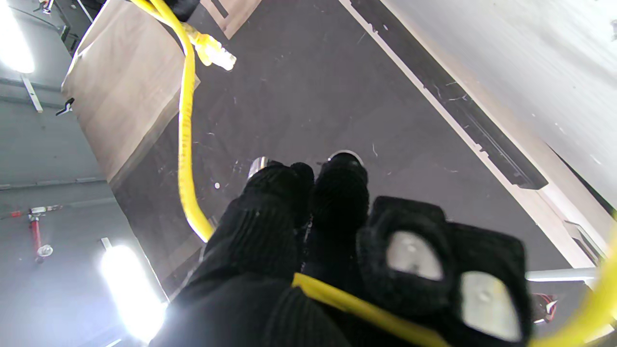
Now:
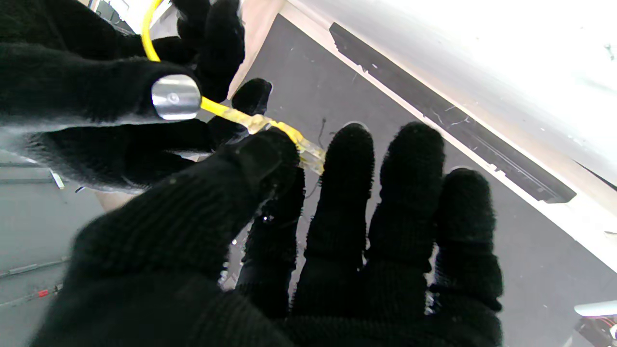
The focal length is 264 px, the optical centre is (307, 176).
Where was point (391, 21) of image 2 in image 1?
out of view
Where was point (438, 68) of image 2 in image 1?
[448, 37]
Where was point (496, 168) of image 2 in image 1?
[481, 149]
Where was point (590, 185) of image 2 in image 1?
[562, 176]
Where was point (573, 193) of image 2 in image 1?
[545, 182]
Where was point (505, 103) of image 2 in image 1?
[505, 82]
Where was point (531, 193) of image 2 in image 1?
[508, 176]
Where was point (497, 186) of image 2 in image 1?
[478, 165]
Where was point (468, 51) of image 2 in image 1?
[482, 19]
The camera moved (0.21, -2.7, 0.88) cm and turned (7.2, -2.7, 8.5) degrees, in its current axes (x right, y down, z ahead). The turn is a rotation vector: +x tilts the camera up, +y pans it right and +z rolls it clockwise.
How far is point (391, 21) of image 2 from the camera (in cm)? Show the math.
In image 1: out of view, so can't triangulate
Depth by eye ~ 38.2 cm
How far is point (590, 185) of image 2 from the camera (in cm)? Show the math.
In image 1: (562, 176)
Lens distortion: too large to triangulate
Depth by eye ~ 43.8 cm
